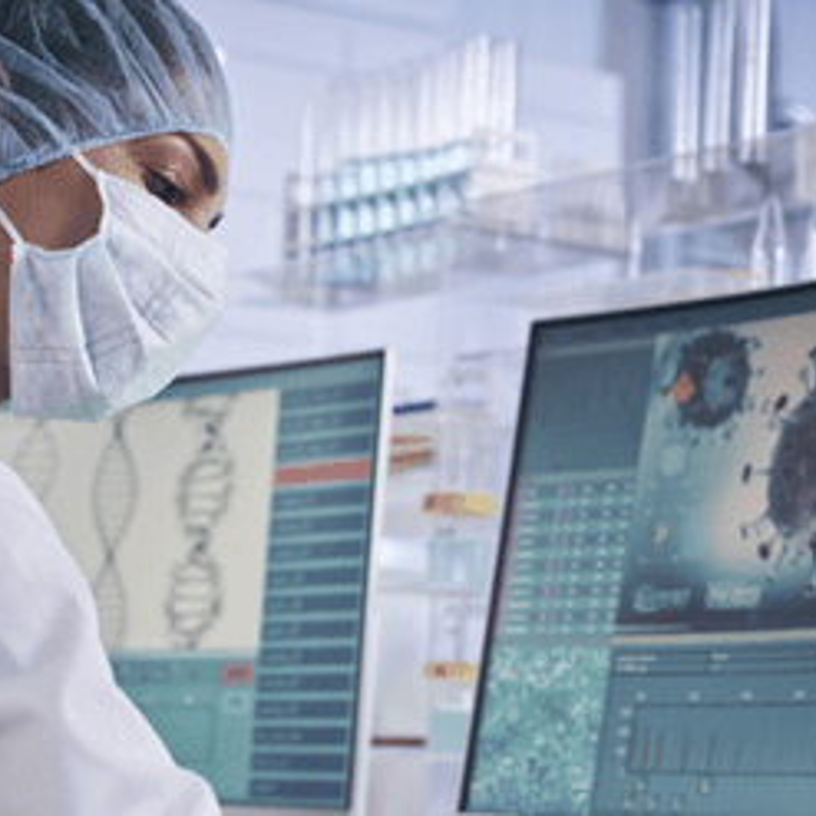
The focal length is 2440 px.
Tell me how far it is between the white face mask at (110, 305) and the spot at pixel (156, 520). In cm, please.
Roughly 58.9 cm.

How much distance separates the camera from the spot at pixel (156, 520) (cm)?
Roughly 175.5 cm.

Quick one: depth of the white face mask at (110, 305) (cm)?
Roughly 118.1 cm.

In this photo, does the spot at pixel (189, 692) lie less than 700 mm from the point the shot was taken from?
No.

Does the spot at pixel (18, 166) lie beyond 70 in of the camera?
No.

